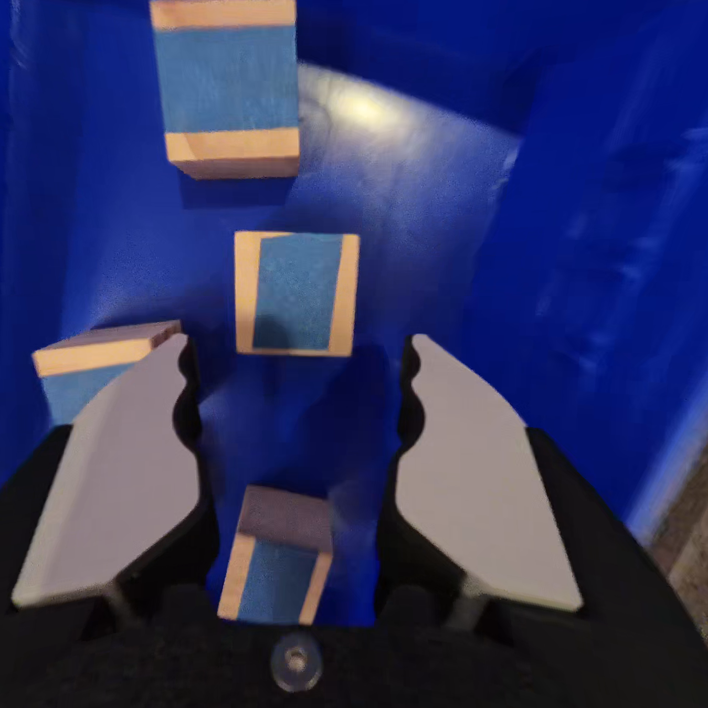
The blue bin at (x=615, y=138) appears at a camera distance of 12.7 cm.
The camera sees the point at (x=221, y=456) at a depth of 18.6 cm.
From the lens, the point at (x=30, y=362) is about 16.3 cm away.
